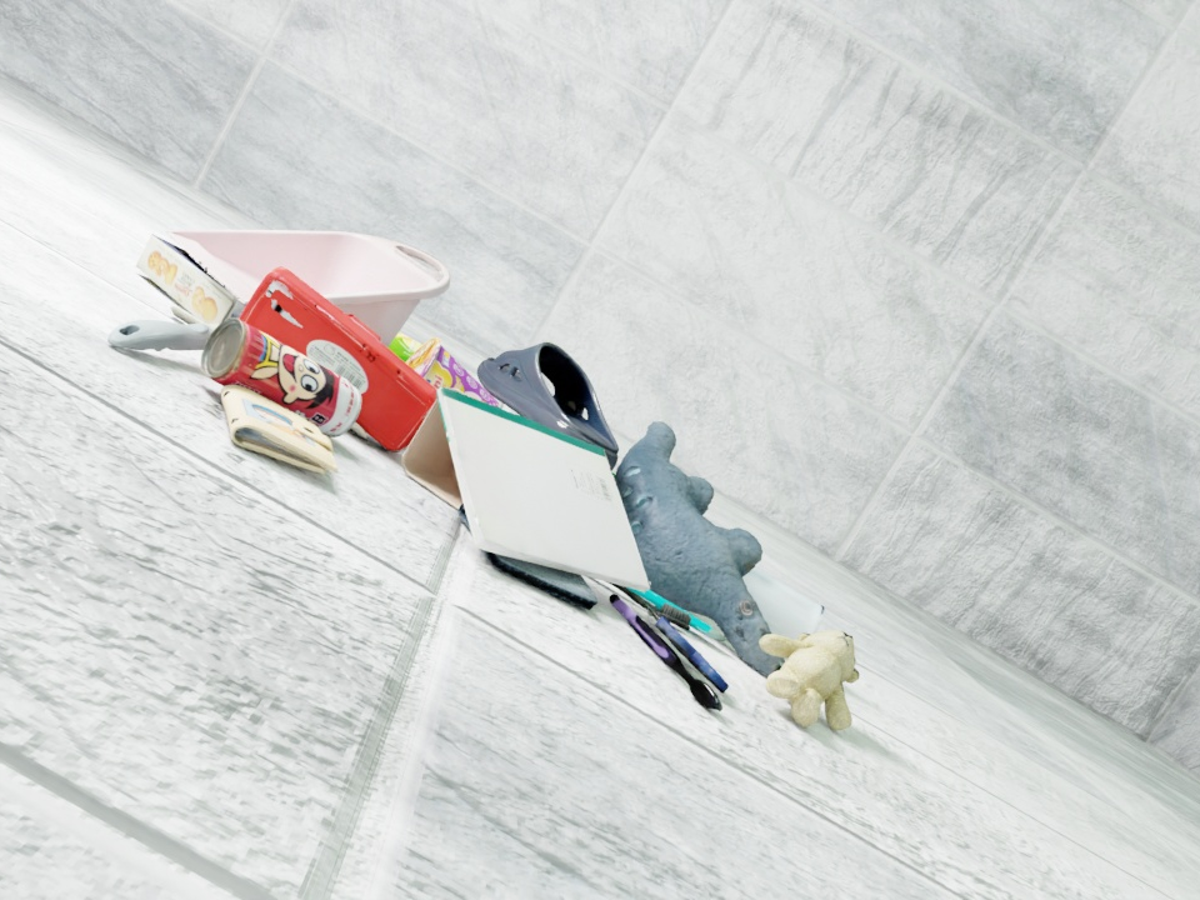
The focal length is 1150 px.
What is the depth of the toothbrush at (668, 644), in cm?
90.7
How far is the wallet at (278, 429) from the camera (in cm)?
86.4
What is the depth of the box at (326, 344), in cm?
109.1
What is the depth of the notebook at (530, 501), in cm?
96.1
